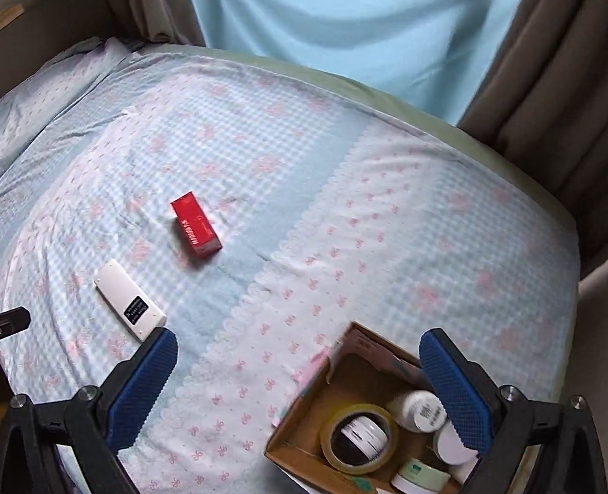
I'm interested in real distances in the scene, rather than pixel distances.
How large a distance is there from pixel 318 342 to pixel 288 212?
213 millimetres

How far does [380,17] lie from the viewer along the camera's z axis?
61.9 cm

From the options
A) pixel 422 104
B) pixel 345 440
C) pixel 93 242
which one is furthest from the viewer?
pixel 422 104

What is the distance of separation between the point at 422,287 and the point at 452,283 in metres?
0.056

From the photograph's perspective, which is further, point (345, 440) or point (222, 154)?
point (222, 154)

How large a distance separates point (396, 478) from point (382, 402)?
0.113m

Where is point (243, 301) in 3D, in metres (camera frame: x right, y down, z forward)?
(-0.088, 0.079, 0.408)

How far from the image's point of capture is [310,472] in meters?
0.236

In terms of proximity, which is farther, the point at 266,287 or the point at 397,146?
the point at 397,146

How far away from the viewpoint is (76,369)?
0.332 m

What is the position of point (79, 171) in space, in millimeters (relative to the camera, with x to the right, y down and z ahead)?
(-539, -183, 519)

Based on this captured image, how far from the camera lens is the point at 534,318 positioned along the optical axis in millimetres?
379

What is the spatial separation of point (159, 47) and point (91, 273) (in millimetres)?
901

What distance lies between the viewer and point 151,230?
455 millimetres

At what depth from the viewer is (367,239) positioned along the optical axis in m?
0.447

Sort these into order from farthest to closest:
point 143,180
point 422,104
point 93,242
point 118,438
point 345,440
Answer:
point 422,104 > point 143,180 > point 93,242 > point 345,440 > point 118,438

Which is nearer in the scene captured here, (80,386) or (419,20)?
(80,386)

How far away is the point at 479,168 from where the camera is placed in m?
0.505

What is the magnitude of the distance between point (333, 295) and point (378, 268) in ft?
0.268

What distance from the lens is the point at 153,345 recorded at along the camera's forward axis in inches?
3.53

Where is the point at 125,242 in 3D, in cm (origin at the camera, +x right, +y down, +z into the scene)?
(-32.0, -0.9, 44.5)

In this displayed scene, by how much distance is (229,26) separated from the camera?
34.70 inches

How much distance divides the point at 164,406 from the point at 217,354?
0.116 meters
